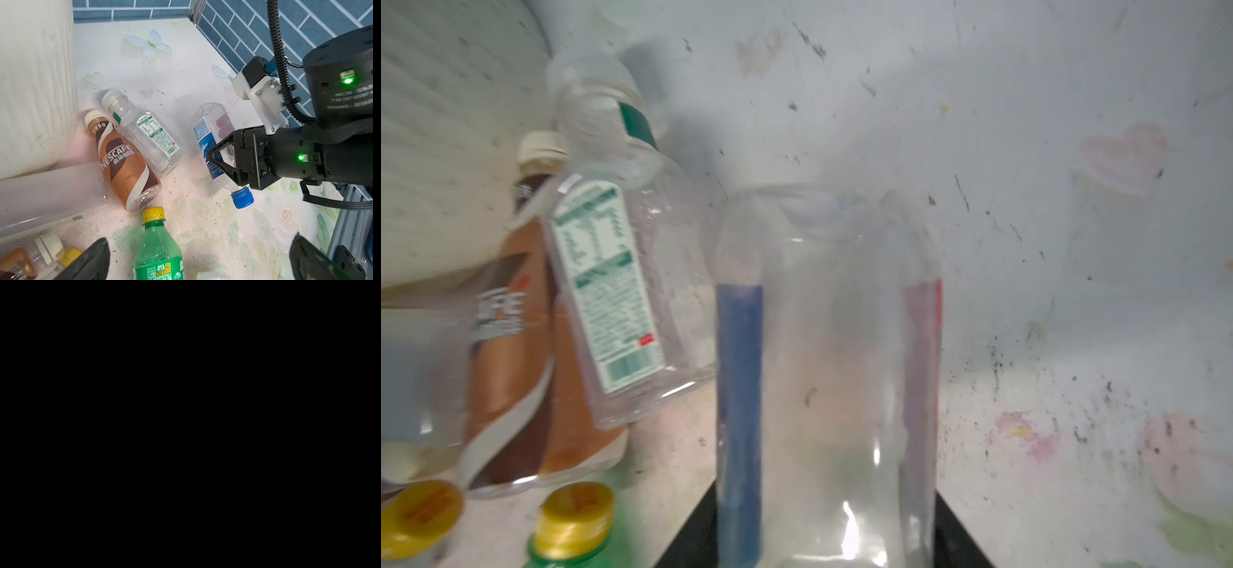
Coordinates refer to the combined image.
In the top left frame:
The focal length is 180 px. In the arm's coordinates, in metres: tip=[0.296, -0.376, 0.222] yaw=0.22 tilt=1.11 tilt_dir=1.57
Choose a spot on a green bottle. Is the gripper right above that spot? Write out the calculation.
Green bottle: pixel (157, 252)
Spot straight below the gripper: (140, 262)
Offset right in the image ≈ 0.017 m
Offset up in the image ≈ 0.011 m
Image right, in the arm's axes = (cos(yaw), sin(yaw)) = (cos(0.22), sin(0.22)) = (0.976, 0.218)
Image up, in the arm's axes = (-sin(yaw), cos(yaw)) = (-0.218, 0.976)
Move = offset right × image right + offset up × image up = 0.017 × (0.976, 0.218) + 0.011 × (-0.218, 0.976) = (0.014, 0.014) m
New position = tip + move = (0.296, -0.376) + (0.014, 0.014) = (0.310, -0.362) m
Length of the move = √(0.014² + 0.014²) = 0.01980 m
Lined up (within 0.02 m)? 0.01980 < 0.02, so yes
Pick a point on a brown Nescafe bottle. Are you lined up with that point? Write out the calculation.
Brown Nescafe bottle: pixel (125, 163)
Spot straight below the gripper: (140, 262)
Offset right in the image ≈ -0.041 m
Offset up in the image ≈ 0.106 m
Image right, in the arm's axes = (cos(yaw), sin(yaw)) = (cos(0.22), sin(0.22)) = (0.976, 0.218)
Image up, in the arm's axes = (-sin(yaw), cos(yaw)) = (-0.218, 0.976)
Move = offset right × image right + offset up × image up = -0.041 × (0.976, 0.218) + 0.106 × (-0.218, 0.976) = (-0.063, 0.095) m
New position = tip + move = (0.296, -0.376) + (-0.063, 0.095) = (0.233, -0.281) m
Length of the move = √((-0.063)² + 0.095²) = 0.114 m
Lined up (within 0.02 m)? 0.114 ≥ 0.02, so no
